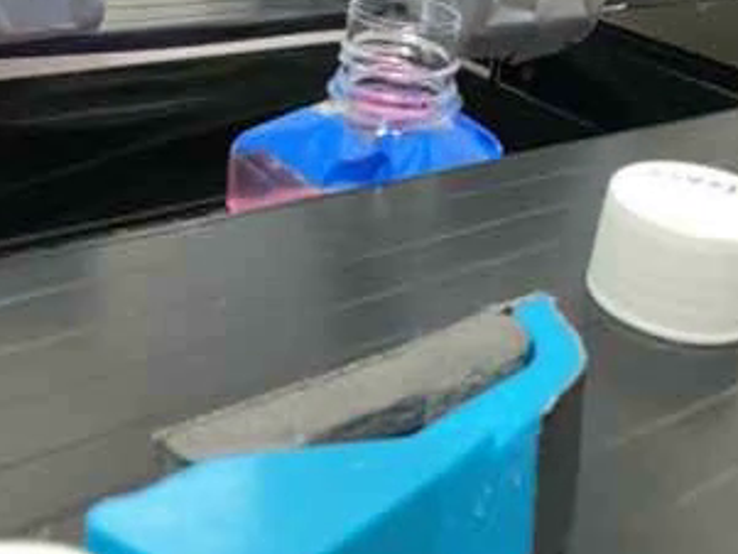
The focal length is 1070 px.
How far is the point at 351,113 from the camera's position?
0.304 meters

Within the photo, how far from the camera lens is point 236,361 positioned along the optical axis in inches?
7.93

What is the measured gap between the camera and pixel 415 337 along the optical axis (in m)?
0.216

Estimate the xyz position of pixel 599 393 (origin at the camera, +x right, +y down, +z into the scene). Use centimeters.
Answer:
(4.4, 2.2, 20.6)

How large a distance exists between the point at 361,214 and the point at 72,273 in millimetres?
72

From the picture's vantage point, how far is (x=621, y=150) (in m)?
0.322

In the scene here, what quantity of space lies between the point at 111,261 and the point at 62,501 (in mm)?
73

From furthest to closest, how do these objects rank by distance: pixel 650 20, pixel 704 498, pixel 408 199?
pixel 650 20 → pixel 408 199 → pixel 704 498

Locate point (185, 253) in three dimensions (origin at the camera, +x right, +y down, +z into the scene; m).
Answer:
(-0.040, -0.005, 0.234)

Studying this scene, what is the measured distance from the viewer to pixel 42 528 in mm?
160

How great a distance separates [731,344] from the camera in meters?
0.227

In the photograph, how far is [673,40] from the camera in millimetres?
776

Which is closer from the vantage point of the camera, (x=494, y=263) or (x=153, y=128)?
(x=494, y=263)

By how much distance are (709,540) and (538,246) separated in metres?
0.099

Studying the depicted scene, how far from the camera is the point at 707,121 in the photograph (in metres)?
0.356

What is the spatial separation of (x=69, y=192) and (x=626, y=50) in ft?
1.534

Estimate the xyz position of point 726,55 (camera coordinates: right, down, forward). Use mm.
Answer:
(256, -159, 747)

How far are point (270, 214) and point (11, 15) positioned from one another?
133 mm

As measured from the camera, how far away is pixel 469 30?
0.416 m

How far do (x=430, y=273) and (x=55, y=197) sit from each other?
270mm

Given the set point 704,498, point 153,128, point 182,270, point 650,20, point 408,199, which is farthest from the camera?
point 650,20

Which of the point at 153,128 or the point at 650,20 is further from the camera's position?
the point at 650,20

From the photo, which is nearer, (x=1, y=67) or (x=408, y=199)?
(x=408, y=199)
